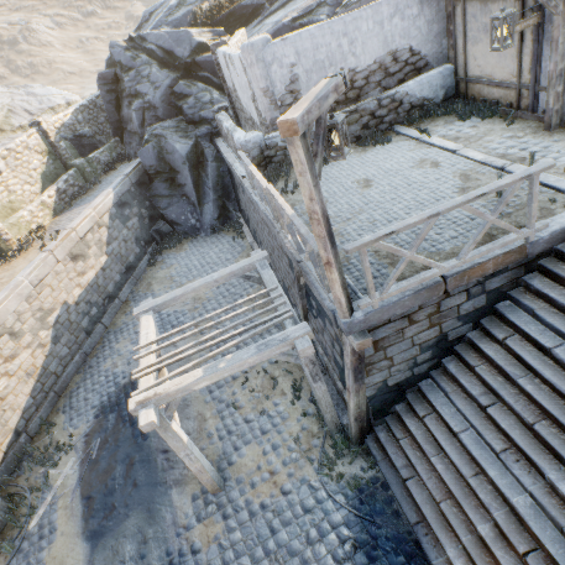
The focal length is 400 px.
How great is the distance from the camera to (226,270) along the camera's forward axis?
871 cm

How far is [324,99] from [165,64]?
17.1 m

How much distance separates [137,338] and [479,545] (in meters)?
11.0

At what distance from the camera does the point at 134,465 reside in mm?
9035

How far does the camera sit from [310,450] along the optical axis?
8.07m

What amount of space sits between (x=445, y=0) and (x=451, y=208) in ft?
25.7

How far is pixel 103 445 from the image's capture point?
9.81m

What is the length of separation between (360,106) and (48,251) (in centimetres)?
1060

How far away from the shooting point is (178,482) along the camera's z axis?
834cm

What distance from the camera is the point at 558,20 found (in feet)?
24.8

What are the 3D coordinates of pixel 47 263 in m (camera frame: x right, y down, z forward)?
(-7.67, -0.58, 12.42)

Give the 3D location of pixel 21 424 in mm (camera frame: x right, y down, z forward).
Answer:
(-7494, 4081, 10638)

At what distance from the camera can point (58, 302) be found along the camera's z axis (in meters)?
12.6

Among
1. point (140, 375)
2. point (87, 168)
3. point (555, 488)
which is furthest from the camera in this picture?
point (87, 168)

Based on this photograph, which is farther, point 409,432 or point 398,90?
point 398,90

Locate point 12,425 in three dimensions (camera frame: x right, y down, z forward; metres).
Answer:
(-7.58, 4.03, 10.39)

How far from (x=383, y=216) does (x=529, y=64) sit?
4.56 meters

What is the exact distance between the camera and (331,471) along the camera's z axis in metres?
7.60

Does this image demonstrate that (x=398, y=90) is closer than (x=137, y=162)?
Yes

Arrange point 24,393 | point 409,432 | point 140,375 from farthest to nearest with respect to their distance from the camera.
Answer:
point 24,393, point 409,432, point 140,375

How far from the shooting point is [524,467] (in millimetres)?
5585

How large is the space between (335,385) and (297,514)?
265 cm

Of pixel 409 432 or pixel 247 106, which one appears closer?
pixel 409 432
